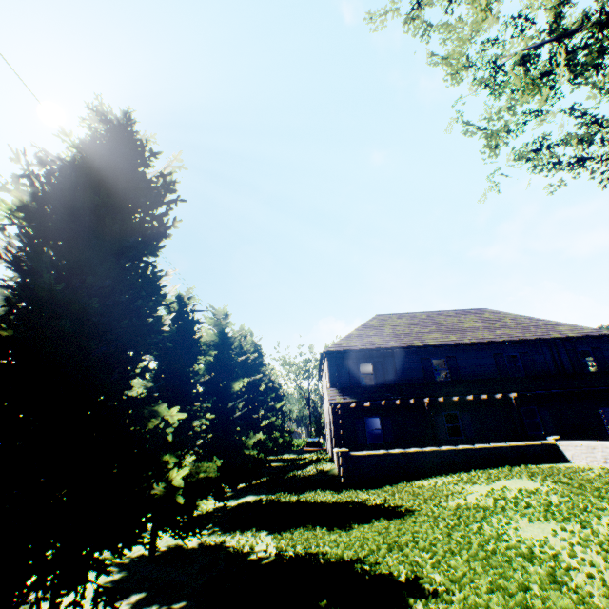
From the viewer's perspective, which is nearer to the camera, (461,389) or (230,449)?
(230,449)

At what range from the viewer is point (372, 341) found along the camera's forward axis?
2214cm

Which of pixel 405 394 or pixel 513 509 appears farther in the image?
pixel 405 394

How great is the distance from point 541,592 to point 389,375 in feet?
54.4

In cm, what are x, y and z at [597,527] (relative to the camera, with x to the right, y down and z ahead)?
(569, 434, 592)

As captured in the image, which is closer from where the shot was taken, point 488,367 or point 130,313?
point 130,313

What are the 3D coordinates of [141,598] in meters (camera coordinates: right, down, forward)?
(-3.76, 6.76, 7.01)

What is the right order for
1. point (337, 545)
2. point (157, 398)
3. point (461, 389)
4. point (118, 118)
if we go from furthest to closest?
point (461, 389) → point (118, 118) → point (337, 545) → point (157, 398)

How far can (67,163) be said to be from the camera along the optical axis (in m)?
7.48

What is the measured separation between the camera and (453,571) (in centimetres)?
514

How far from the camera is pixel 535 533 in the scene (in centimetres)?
618

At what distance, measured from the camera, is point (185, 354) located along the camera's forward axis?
1203 centimetres

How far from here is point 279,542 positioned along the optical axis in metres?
8.80

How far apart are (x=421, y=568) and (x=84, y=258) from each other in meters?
9.19

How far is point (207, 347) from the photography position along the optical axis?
57.1 ft

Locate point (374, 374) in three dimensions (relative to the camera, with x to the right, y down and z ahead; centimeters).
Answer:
(473, 473, 2058)

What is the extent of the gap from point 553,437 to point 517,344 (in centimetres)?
831

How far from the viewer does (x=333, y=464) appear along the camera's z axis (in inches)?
721

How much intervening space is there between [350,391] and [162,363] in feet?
40.2

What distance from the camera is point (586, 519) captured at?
638cm

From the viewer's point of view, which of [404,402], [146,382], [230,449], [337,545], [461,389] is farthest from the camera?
[461,389]

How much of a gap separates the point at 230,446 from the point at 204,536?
4.18 m

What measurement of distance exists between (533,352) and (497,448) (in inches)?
400
